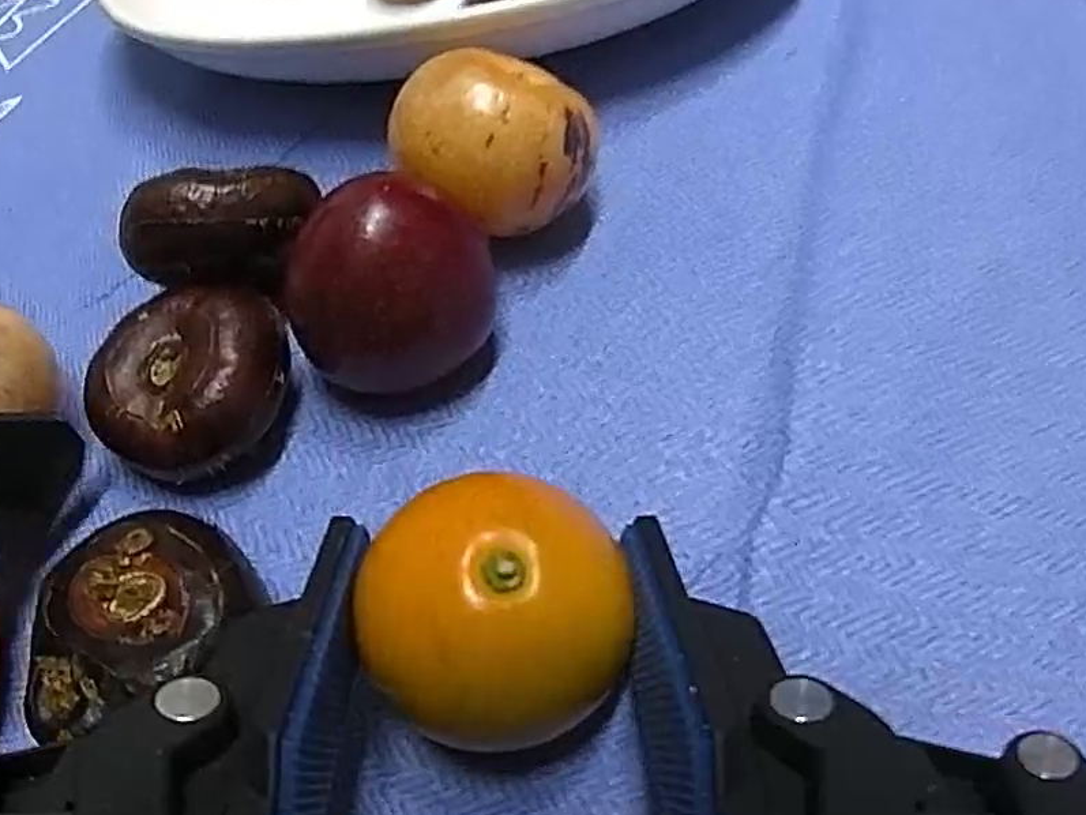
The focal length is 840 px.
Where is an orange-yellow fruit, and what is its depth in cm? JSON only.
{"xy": [492, 628], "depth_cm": 9.5}
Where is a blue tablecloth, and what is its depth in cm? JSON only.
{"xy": [1048, 326], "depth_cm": 14.5}
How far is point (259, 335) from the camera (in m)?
0.153
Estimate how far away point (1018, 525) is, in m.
0.121
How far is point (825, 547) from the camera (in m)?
0.127
